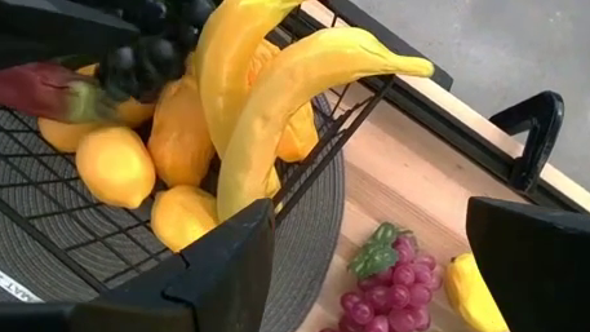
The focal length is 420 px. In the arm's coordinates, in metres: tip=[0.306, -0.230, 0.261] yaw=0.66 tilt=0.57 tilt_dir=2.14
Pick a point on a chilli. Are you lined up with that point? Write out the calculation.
Chilli: at (36, 89)
Where the gripper would land: (329, 227)
Error right in the image ~ -0.209 m
Error up in the image ~ 0.093 m
Image right, in the arm's axes = (cos(yaw), sin(yaw)) = (cos(0.66), sin(0.66)) = (0.790, 0.613)
Image up, in the arm's axes = (-sin(yaw), cos(yaw)) = (-0.613, 0.790)
Move = error right * image right + error up * image up = -0.209 * (0.790, 0.613) + 0.093 * (-0.613, 0.790) = (-0.222, -0.055) m
New position = tip + move = (0.306, -0.230) + (-0.222, -0.055) = (0.084, -0.285) m
Length of the move = sqrt((-0.222)**2 + (-0.055)**2) = 0.229 m
Lined up (within 0.02 m)? 0.229 >= 0.02, so no
